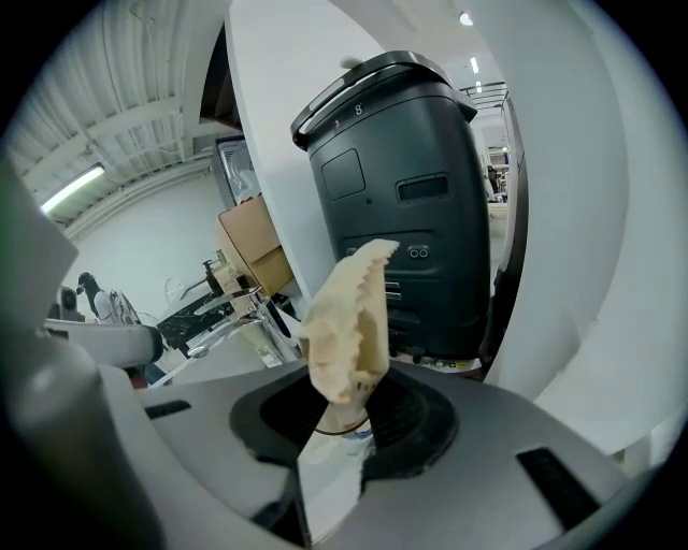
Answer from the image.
Q: Which is farther out, the dark machine at (409, 216) or the spot at (253, 203)?
1: the dark machine at (409, 216)
2: the spot at (253, 203)
A: 2: the spot at (253, 203)
Q: Which is farther out, the spot at (335, 153) or the spot at (487, 337)?
1: the spot at (487, 337)
2: the spot at (335, 153)
A: 1: the spot at (487, 337)
Q: Which is farther out, the spot at (478, 348) or the spot at (446, 226)?
1: the spot at (478, 348)
2: the spot at (446, 226)
A: 1: the spot at (478, 348)
Q: Which is farther out, the spot at (272, 156) or the spot at (383, 162)?
1: the spot at (383, 162)
2: the spot at (272, 156)
A: 2: the spot at (272, 156)
